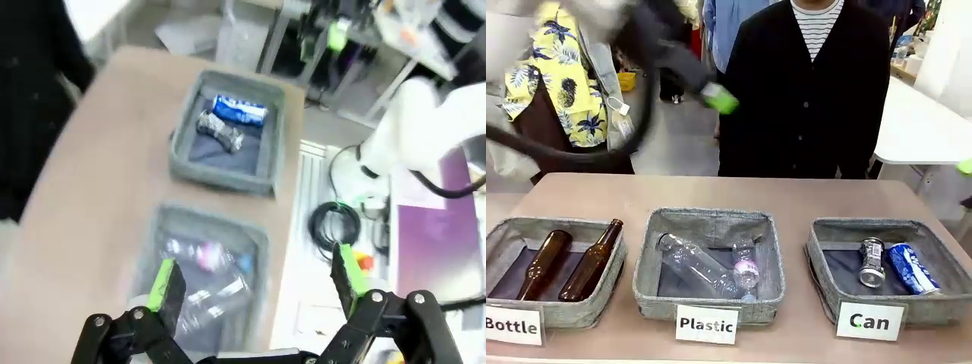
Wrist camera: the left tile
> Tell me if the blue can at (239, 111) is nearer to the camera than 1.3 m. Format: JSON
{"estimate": true}
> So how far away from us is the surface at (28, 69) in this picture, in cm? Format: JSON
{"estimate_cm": 42.3}
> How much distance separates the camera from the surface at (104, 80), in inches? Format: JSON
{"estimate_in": 26.4}
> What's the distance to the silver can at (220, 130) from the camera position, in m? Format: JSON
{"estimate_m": 0.624}
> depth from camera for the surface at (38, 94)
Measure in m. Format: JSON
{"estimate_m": 0.480}
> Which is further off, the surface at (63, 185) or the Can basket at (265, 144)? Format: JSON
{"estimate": "Can basket at (265, 144)"}
